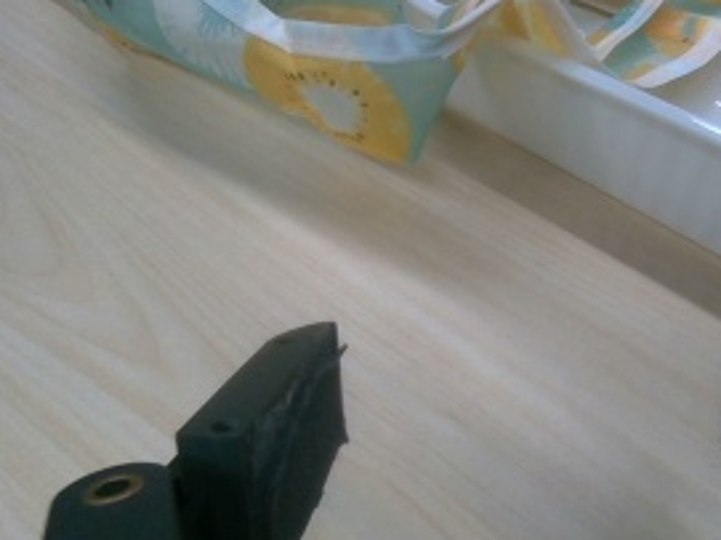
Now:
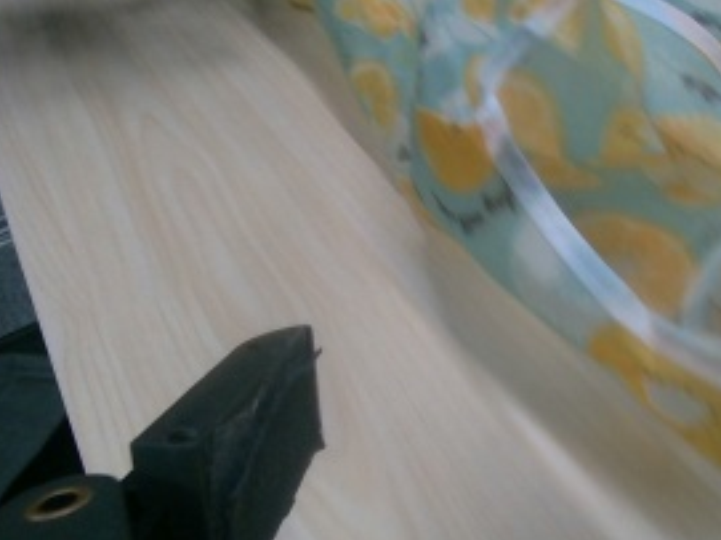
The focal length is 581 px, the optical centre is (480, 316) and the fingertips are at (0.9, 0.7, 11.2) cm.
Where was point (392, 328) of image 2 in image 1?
[100, 151]
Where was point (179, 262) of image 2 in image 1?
out of view
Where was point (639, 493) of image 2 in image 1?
[356, 225]
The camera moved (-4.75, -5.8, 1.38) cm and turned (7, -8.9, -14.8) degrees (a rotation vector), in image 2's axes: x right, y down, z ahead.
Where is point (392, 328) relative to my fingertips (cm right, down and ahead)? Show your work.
Match in image 1: (100, 151)
Lens distortion: small
With the camera's turn undone = (100, 151) rotated by (-7, 8.9, 14.8) degrees = (266, 164)
Parallax in y = 164 - 328 = -164 px
Pixels from centre = 164 - 316 = -152 px
Depth = (focal length * move down - pixels from centre * move ahead) / parallax = (581 * (-5.8) - (-152) * 1.38) / (-164) = (-3369.8 - (-209.76)) / (-164) = -3160.04 / (-164) = 19.3 cm
Right of the camera = (x - centre x) * depth / focal length = (392 - 480) * 19.3 / 581 = -2.9 cm
Down from the camera = (y - centre y) * depth / focal length = (328 - 316) * 19.3 / 581 = 0.4 cm
From the fingertips = (right, down, depth) - fingertips = (-2.9, 0.4, 19.3) - (0.9, 0.7, 11.2) = (-3.8, -0.3, 8.1) cm
Between the fingers? no
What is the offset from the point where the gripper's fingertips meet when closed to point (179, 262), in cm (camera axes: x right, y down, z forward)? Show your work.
Match in image 1: out of view, so can't triangulate
Estimated depth: about 21.1 cm
Right of the camera = (x - centre x) * depth / focal length = (179 - 480) * 21.1 / 581 = -10.9 cm
Down from the camera = (y - centre y) * depth / focal length = (262 - 316) * 21.1 / 581 = -2.0 cm
From the fingertips = (right, down, depth) - fingertips = (-10.9, -2.0, 21.1) - (0.9, 0.7, 11.2) = (-11.8, -2.7, 9.9) cm
Between the fingers? no
